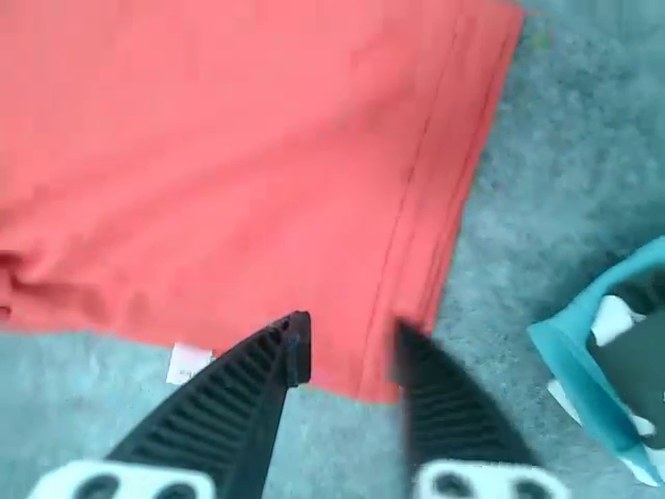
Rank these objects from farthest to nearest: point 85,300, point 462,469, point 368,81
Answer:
1. point 85,300
2. point 368,81
3. point 462,469

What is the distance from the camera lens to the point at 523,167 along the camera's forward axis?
179mm

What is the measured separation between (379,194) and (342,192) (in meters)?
0.01

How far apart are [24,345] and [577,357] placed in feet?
0.74

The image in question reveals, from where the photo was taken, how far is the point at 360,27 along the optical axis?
0.17m

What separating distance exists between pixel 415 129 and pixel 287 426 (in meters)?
0.14

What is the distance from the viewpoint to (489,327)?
0.20 metres

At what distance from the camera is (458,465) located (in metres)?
0.08

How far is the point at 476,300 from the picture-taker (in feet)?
0.64

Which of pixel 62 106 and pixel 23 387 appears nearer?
pixel 62 106

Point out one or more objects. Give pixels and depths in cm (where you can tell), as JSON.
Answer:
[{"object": "teal garment", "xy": [593, 365], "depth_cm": 15.6}, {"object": "small white label", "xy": [189, 365]}, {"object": "red soft-knit shirt", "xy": [208, 157], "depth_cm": 17.9}]

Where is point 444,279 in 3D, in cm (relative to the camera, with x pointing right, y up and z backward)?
(4.2, -1.2, -19.2)

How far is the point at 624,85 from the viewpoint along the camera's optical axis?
0.556ft

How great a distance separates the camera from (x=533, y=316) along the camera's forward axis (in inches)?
7.77

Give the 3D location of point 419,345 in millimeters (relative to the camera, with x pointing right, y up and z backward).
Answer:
(19, -24, -117)

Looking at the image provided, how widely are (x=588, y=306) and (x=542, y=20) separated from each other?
0.331ft

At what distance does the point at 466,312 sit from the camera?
19.7 cm

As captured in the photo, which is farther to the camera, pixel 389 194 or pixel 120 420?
pixel 120 420
